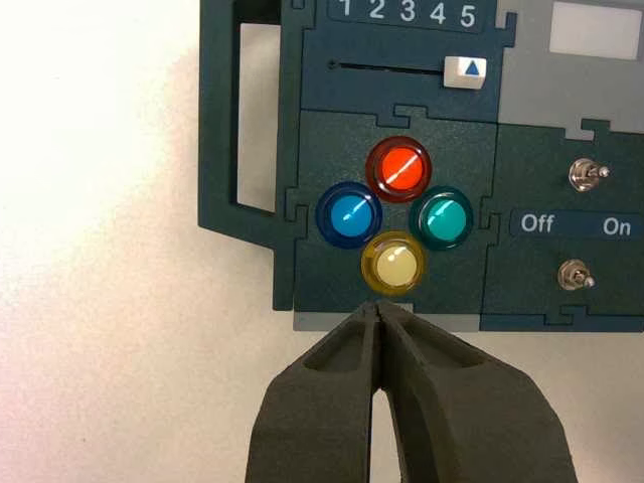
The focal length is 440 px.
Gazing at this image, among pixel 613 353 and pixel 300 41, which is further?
pixel 613 353

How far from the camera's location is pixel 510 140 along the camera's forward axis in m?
0.200

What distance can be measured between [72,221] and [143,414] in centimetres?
13.8

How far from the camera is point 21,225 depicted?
11.19 inches

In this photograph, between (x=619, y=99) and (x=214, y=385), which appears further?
(x=214, y=385)

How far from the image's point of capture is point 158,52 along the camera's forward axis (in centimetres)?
27.5

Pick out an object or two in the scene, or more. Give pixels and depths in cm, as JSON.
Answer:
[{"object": "yellow button", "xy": [391, 264], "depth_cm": 19.8}]

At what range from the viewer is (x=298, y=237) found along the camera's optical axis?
0.202 m

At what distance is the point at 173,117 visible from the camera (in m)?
0.281

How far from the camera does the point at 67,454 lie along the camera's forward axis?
0.308 meters

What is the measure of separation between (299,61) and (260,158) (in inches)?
4.04

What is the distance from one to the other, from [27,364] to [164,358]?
0.088 meters

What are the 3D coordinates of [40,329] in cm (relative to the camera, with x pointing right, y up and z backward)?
(-18.4, -5.8, -29.5)

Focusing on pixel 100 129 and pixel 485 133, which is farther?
pixel 100 129

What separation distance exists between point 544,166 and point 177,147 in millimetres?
216

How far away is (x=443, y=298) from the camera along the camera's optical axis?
208mm

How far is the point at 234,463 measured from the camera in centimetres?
31.6

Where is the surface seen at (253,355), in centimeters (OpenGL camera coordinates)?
(-4.7, -7.9, -30.5)
